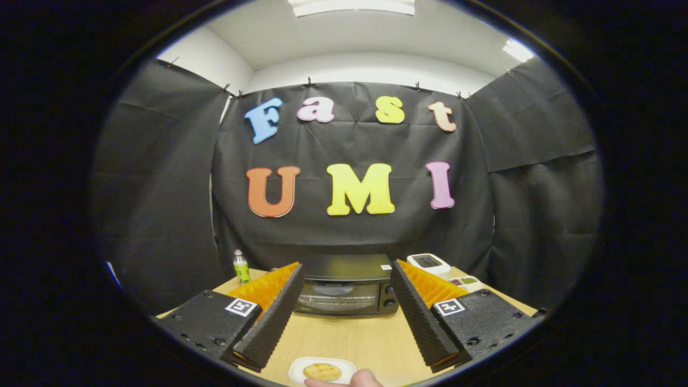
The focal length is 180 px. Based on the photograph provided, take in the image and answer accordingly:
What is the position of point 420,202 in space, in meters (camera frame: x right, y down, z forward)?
(0.384, 0.010, 0.879)

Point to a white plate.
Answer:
(296, 368)

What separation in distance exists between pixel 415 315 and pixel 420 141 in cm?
109.6

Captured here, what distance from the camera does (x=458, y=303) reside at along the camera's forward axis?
61 mm

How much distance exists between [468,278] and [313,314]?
66.0 cm

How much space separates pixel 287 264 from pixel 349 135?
88.1 cm

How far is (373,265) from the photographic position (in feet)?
1.698

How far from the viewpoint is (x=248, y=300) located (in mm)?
74

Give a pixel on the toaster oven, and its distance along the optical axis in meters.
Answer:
(344,287), 0.403 meters

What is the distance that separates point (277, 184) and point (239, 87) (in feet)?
4.015

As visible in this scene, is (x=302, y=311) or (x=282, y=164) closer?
(x=302, y=311)

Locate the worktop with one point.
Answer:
[349, 338]

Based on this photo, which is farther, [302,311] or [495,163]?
[495,163]

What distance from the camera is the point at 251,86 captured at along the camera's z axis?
115.9cm

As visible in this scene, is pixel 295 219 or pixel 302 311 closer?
pixel 302 311

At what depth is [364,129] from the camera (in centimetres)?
97.4

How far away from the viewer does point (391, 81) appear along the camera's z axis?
1.116 metres

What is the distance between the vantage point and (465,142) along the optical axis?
96.1 centimetres

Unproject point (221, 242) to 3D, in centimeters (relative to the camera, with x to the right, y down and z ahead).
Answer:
(-75.7, 28.9, 82.7)

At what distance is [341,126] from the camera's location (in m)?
0.970
